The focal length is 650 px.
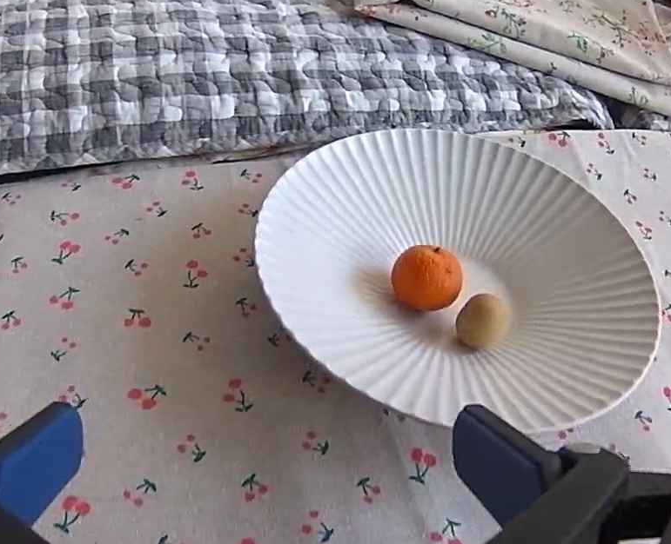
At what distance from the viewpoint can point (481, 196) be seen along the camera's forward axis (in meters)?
0.38

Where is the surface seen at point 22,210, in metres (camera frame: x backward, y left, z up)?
(-0.361, 0.190, 0.037)

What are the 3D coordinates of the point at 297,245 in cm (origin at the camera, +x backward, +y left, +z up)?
(-32.6, 1.9, 1.3)

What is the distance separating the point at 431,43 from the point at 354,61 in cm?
7.1

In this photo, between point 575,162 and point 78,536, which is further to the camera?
point 575,162

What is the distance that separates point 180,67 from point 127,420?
0.796 feet

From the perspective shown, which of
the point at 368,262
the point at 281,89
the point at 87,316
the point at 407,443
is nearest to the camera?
the point at 407,443

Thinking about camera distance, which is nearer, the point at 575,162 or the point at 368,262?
the point at 368,262

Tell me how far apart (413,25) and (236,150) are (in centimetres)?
17.5

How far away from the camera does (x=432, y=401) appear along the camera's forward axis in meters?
0.27

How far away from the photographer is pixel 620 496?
0.286 feet

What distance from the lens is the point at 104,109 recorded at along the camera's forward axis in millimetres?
388

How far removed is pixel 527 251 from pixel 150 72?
26.4cm

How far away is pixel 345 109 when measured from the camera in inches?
16.89

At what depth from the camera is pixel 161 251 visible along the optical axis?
13.79 inches

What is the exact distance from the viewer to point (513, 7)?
49.2cm

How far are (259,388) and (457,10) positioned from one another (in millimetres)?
336

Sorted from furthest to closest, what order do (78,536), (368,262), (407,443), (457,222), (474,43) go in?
(474,43), (457,222), (368,262), (407,443), (78,536)

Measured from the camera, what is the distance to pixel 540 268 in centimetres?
36.0

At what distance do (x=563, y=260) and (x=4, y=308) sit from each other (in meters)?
0.31

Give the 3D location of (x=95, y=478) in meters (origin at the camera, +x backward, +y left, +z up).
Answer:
(-0.255, 0.101, -0.090)

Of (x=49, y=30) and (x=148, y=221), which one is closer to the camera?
(x=148, y=221)

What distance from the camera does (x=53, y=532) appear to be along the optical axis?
233 millimetres
